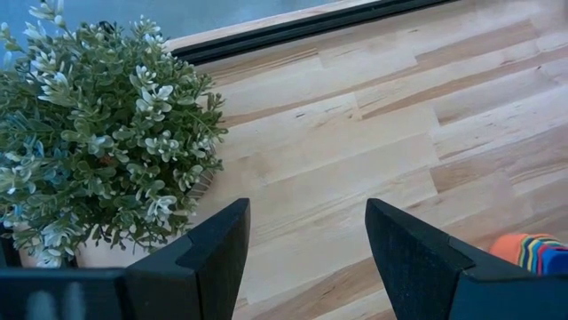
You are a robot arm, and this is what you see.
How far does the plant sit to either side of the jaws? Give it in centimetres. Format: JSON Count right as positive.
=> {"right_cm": -11.2}
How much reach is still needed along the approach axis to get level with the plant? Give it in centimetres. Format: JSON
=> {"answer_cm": 6.5}
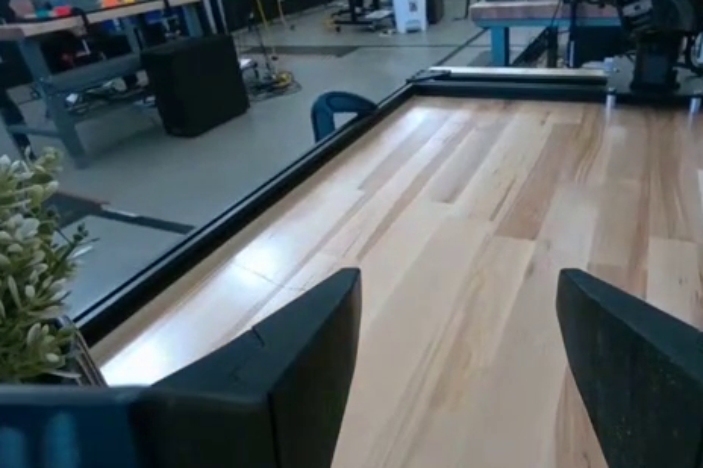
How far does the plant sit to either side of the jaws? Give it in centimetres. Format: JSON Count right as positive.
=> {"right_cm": -13.3}
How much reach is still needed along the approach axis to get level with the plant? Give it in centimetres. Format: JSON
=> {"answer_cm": 3.3}
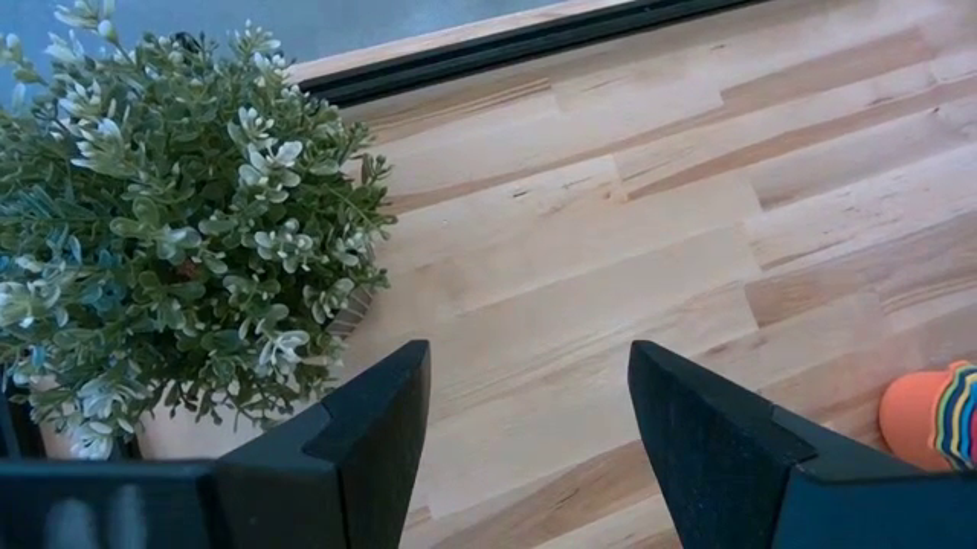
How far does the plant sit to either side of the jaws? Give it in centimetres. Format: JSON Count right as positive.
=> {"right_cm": -11.2}
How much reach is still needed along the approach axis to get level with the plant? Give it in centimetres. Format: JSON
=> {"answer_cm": 6.5}
